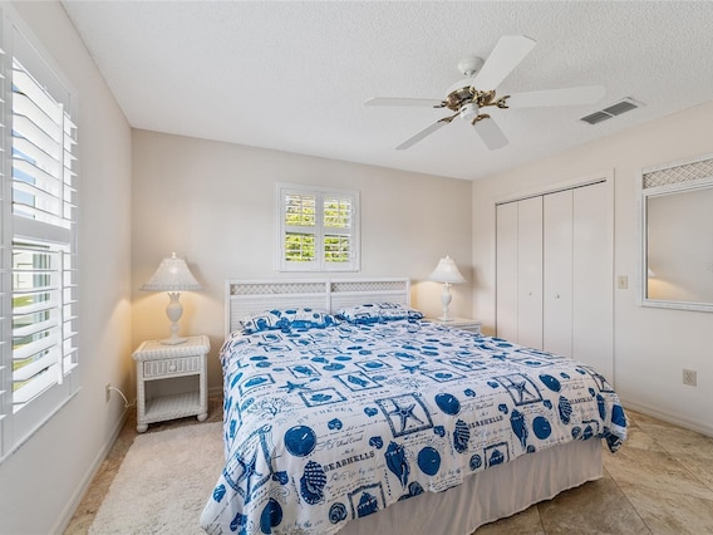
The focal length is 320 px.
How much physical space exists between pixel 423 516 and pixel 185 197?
124 inches

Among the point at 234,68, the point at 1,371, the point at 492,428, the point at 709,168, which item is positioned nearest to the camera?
the point at 1,371

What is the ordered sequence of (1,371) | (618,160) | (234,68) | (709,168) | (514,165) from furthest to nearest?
(514,165), (618,160), (709,168), (234,68), (1,371)

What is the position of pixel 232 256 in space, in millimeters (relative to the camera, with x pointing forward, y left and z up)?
(3296, 1284, 111)

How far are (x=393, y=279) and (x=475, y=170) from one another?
5.84ft

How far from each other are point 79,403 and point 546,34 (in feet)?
10.8

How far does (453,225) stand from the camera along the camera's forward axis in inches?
179

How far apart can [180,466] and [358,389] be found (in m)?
1.42

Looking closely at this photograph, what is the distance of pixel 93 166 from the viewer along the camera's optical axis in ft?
6.48

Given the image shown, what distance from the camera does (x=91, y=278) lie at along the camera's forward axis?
6.29 ft

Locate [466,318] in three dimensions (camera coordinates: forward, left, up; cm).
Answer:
(457, -155, -72)

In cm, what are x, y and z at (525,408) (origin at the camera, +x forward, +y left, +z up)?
(166, -86, -72)

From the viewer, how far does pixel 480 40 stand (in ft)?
5.95

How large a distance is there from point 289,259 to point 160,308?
1328 millimetres

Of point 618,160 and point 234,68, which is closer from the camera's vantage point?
point 234,68

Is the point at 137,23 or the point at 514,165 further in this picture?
the point at 514,165

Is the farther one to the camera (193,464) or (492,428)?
(193,464)

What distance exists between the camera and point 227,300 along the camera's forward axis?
3179mm

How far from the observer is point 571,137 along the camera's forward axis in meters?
3.19

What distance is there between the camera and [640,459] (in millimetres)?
2221

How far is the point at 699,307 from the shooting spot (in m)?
2.59

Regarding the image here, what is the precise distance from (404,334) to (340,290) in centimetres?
111

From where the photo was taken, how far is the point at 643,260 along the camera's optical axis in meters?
2.91
